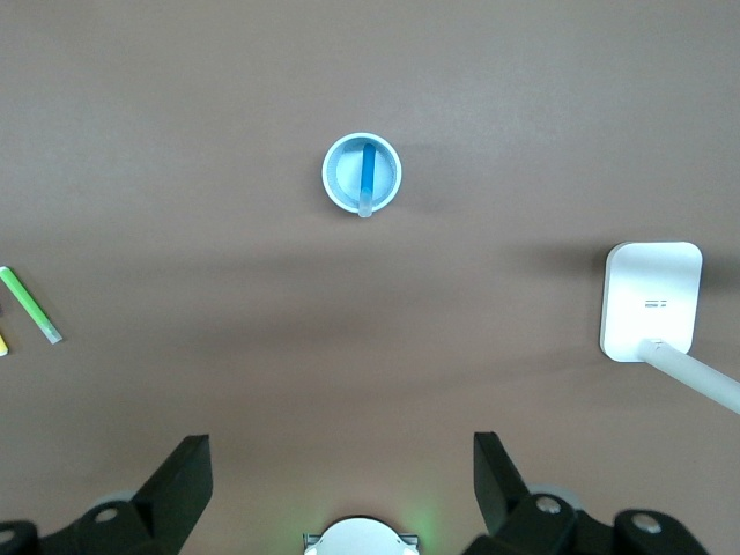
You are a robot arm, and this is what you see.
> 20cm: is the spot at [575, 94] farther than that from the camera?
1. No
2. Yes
2
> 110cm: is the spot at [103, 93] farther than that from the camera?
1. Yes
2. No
2
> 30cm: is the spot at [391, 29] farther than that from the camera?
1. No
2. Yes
2
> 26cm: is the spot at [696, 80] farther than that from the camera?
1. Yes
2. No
1
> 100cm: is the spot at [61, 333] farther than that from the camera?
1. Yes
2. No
2
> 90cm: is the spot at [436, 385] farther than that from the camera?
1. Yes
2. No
2
